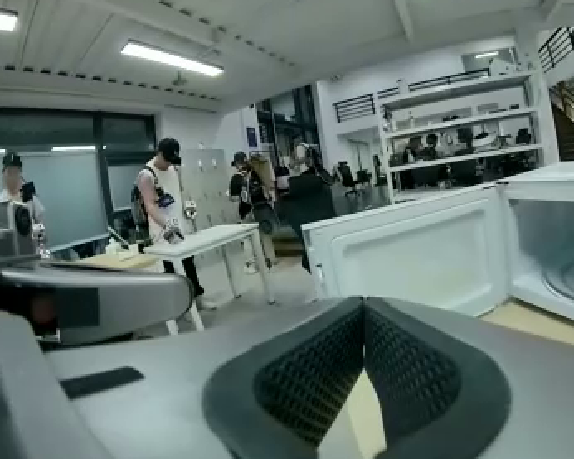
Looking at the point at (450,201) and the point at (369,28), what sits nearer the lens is the point at (450,201).
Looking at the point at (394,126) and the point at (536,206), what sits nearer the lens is the point at (536,206).
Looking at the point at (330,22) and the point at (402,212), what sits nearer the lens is the point at (402,212).
